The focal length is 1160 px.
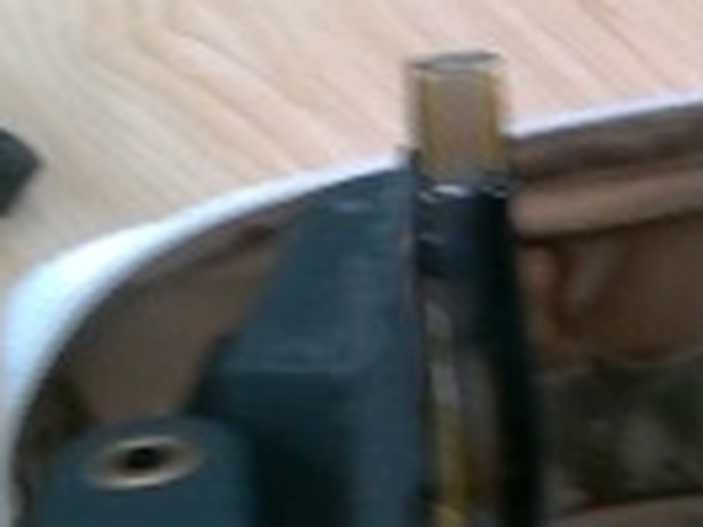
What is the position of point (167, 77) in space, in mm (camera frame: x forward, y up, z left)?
(350, 55, 53)

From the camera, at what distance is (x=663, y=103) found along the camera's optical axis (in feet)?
0.54

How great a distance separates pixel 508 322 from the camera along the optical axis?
0.10 meters

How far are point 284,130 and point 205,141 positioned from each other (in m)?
0.02

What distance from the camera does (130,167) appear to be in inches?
12.91

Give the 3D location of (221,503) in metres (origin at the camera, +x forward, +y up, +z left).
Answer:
(0.068, -0.013, 0.007)

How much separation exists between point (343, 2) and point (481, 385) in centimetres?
27.4

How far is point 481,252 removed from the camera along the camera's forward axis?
9.9 centimetres

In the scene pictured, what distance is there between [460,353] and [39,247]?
23.4 cm

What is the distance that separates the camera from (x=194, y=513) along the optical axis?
0.221 feet

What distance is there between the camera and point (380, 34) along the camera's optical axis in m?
0.35

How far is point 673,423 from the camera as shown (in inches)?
7.73

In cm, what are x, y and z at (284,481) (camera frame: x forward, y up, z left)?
(7.6, -1.4, 0.4)

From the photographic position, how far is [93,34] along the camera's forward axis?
367mm

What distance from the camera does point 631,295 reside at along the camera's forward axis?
180mm
